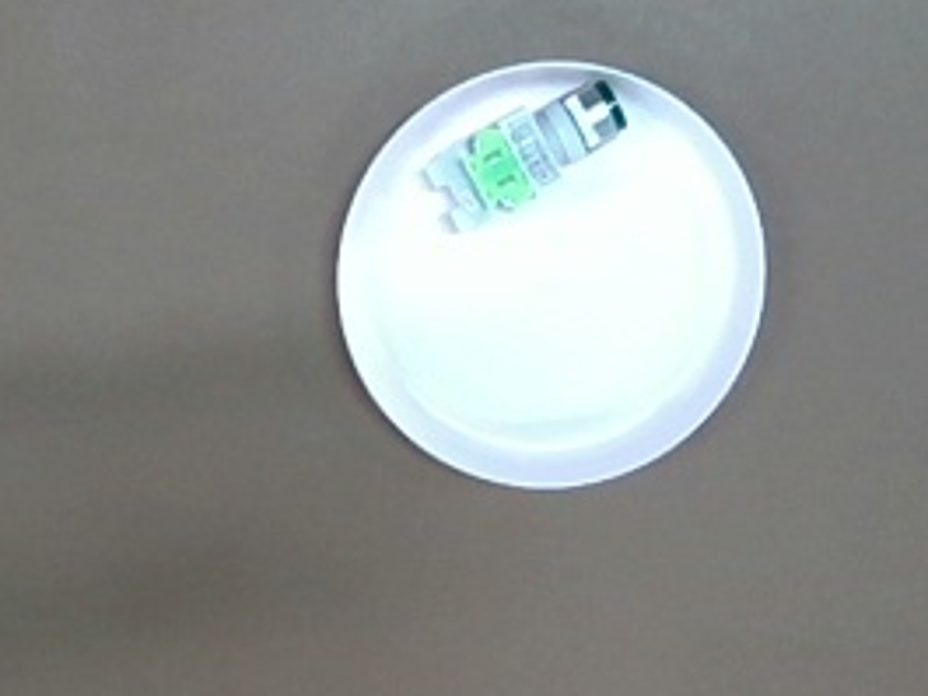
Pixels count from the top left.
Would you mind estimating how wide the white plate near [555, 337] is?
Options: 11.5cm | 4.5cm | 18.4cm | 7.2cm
18.4cm
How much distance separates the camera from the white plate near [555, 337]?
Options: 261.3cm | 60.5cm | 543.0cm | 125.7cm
60.5cm
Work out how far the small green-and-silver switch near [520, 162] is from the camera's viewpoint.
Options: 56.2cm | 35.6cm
56.2cm
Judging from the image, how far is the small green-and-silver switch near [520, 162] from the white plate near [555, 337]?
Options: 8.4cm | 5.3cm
8.4cm
